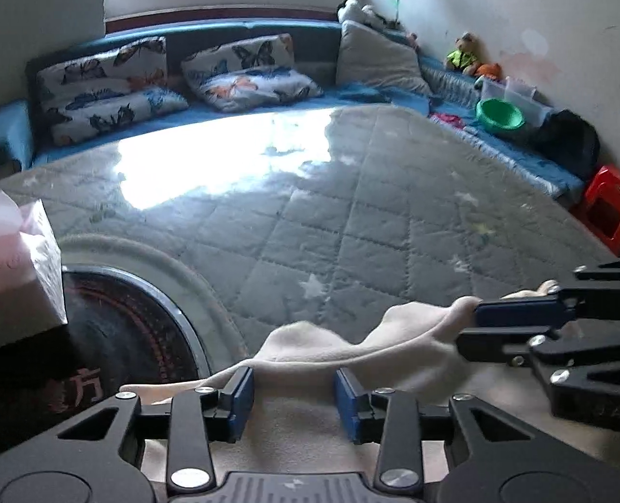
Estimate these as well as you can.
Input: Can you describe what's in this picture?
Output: A robot gripper is over a beige cloth on a table with a grey quilted cover, with a blue sofa, patterned cushions and a few toys behind it.
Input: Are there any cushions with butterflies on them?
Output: Yes, on the sofa.
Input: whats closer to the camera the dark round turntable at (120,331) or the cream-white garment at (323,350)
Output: The cream-white garment.
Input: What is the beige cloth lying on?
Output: The beige cloth is lying on the grey quilted table cover.
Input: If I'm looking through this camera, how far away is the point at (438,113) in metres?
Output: Approximately 1.703 m.
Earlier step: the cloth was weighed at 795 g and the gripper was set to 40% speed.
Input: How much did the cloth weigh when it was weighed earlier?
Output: The cloth weighed 795 g.
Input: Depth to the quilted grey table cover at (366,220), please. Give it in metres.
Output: Approximately 0.313 m.
